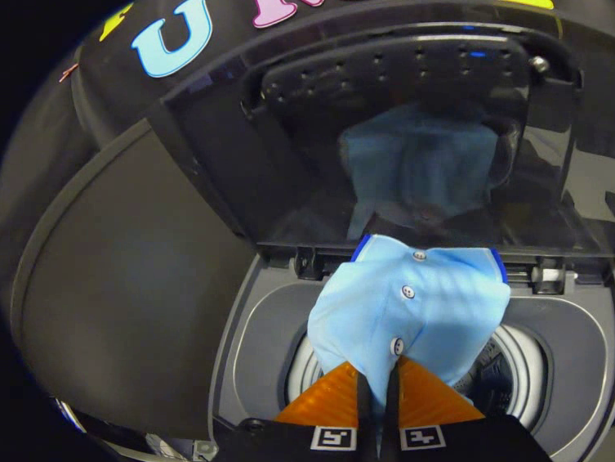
[request] Where in the image can you see a top-load washing machine?
[reply] [580, 350]
[request] which one closer to camera, the spot at pixel [302, 440] or the spot at pixel [424, 208]? Tell me briefly.
[reply] The nearer one is the spot at pixel [302, 440].
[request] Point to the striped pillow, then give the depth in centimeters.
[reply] I can't find the striped pillow in this picture.
[request] What's the z-distance of the spot at pixel [218, 397] from the camera in centimeters? Tell me briefly.
[reply] 21.5 cm or so.
